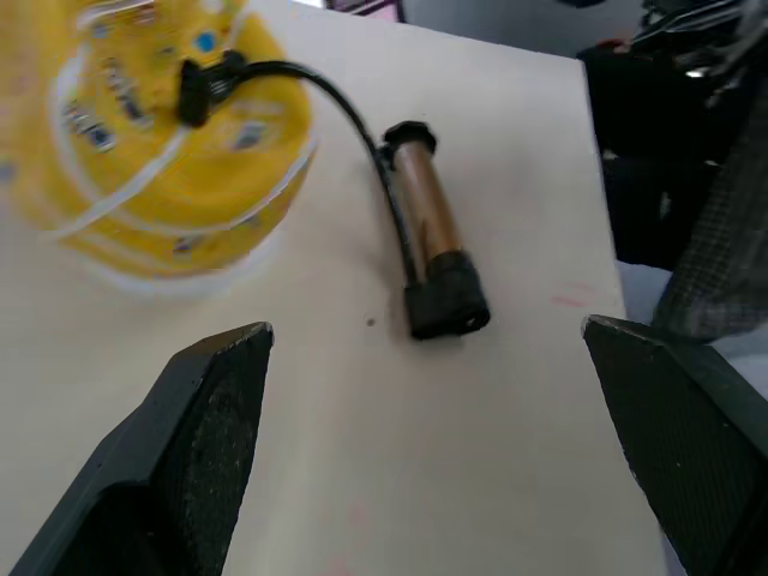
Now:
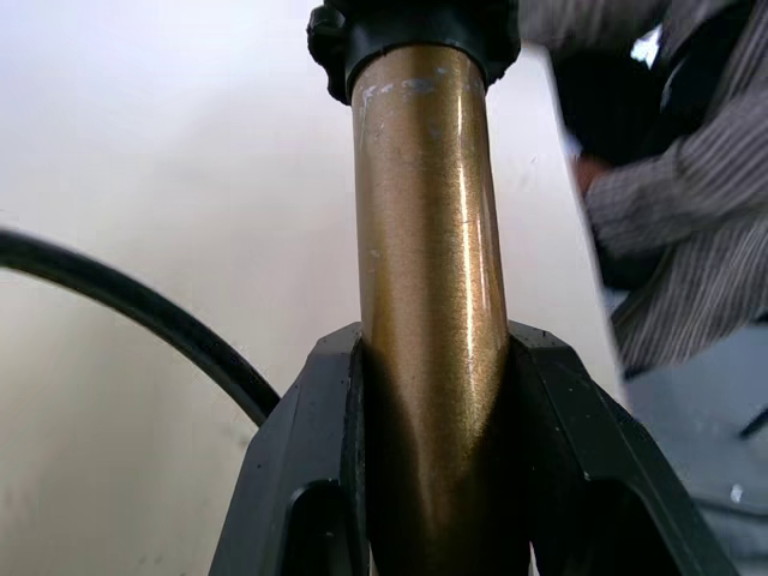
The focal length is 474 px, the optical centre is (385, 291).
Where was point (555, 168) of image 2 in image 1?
[583, 117]
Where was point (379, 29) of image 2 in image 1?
moved
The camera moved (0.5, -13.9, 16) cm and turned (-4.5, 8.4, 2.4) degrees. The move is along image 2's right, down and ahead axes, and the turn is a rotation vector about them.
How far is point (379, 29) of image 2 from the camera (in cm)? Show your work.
Same point in image 1: it moved, so can't triangulate
Depth by eye ≈ 8.3 cm
